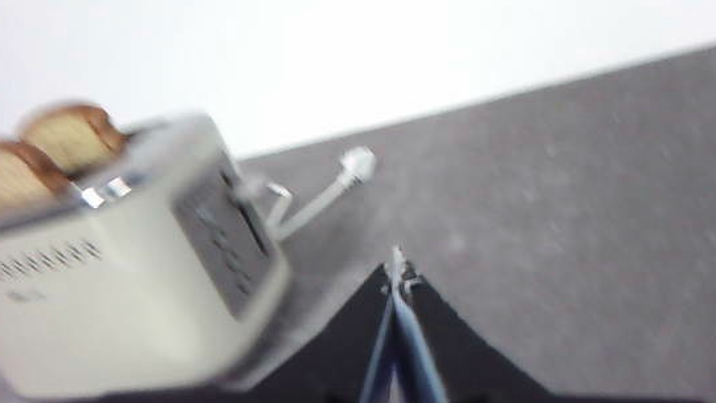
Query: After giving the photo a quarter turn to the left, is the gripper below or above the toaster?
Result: above
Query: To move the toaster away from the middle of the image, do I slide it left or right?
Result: left
